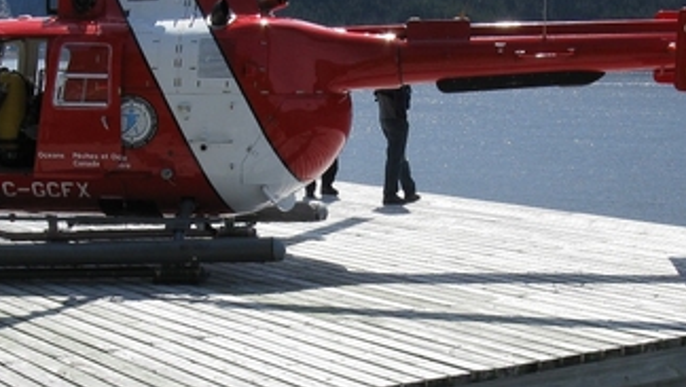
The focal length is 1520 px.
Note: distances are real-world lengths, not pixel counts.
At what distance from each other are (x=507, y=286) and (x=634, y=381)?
2189 mm

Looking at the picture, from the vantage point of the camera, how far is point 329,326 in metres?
10.2

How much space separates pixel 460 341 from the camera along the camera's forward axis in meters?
9.68

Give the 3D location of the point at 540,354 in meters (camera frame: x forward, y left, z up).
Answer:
(9.30, -1.21, -0.99)

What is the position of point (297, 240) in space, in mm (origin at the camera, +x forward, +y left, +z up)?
(14226, 420, -431)

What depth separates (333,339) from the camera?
9791mm

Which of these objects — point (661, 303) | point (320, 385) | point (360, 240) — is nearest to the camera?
point (320, 385)

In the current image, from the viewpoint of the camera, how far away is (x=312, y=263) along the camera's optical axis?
12914 millimetres

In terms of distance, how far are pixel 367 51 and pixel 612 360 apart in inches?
167

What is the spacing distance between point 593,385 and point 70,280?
15.5 feet

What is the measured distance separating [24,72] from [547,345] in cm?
542

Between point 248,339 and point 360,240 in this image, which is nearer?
point 248,339

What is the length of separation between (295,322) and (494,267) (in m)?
2.76

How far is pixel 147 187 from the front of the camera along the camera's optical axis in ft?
41.2

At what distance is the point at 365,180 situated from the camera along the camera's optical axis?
4745 cm

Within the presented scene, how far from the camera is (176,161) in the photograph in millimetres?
12466

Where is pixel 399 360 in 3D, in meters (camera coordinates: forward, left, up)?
(9.13, -0.34, -1.00)

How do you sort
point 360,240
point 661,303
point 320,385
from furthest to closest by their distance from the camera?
point 360,240 > point 661,303 > point 320,385

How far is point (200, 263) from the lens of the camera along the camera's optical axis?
12.1 metres

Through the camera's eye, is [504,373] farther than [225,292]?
No

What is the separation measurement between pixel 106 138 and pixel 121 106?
0.93 ft

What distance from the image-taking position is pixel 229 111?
40.8 ft
